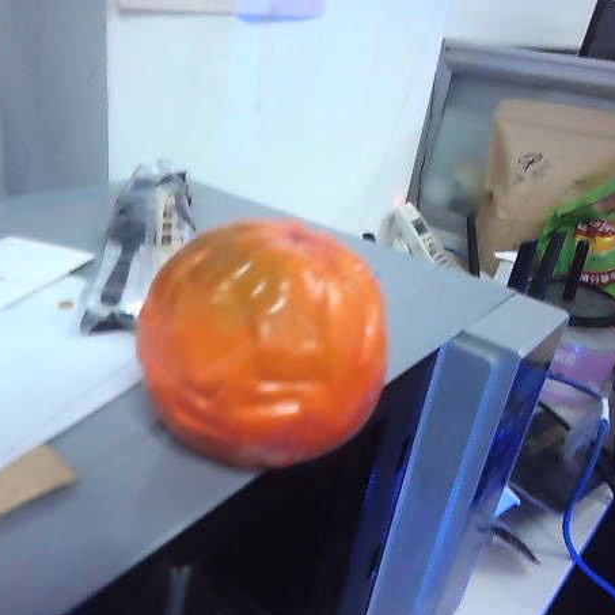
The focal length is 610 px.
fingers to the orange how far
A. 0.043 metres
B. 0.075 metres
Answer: B
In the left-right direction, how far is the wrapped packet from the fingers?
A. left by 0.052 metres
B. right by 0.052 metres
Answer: A
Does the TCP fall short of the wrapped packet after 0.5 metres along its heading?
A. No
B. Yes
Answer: A
